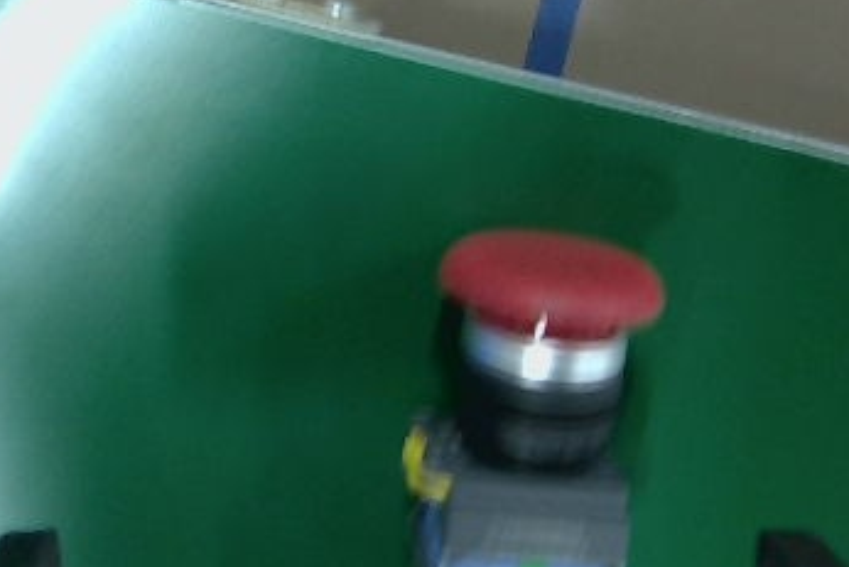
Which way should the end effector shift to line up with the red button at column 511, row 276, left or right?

right

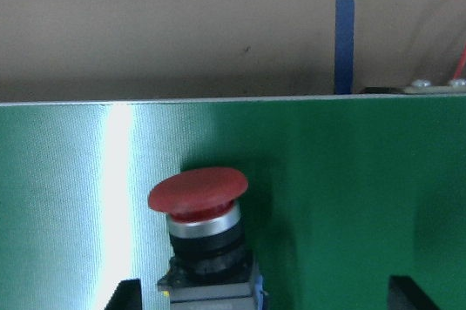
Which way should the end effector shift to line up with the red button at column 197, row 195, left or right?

left

